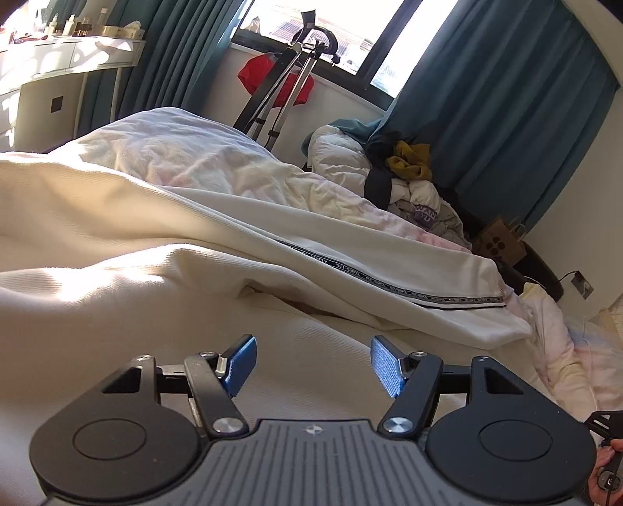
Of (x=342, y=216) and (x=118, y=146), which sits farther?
(x=342, y=216)

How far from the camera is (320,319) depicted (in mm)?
285

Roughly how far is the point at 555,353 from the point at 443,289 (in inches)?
19.79

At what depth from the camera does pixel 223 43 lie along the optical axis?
1110mm

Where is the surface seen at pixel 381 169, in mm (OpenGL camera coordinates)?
(284, 442, -1170)

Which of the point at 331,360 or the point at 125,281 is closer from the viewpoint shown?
the point at 125,281

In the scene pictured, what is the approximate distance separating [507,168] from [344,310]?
183.4 cm

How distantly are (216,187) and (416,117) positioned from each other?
1.332 meters

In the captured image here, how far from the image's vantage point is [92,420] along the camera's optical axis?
0.050m

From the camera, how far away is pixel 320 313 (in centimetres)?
28.6

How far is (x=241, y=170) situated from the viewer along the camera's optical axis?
0.444 meters

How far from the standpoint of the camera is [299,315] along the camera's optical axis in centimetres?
24.7

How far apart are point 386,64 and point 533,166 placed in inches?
45.76

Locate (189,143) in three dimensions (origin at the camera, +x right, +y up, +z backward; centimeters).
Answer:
(-20.6, 21.2, -41.5)

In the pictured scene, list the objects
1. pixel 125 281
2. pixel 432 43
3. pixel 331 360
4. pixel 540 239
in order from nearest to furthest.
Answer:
1. pixel 125 281
2. pixel 331 360
3. pixel 432 43
4. pixel 540 239

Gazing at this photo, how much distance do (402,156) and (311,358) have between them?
1224 mm

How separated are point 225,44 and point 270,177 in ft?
4.239

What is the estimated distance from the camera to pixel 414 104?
4.103ft

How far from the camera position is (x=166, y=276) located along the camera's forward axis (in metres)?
0.168

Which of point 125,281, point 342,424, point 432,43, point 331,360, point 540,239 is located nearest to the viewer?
point 342,424

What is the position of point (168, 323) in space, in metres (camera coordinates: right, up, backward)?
(-0.089, -0.031, -0.159)

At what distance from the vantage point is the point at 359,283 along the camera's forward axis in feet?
0.943

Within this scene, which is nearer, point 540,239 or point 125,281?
point 125,281
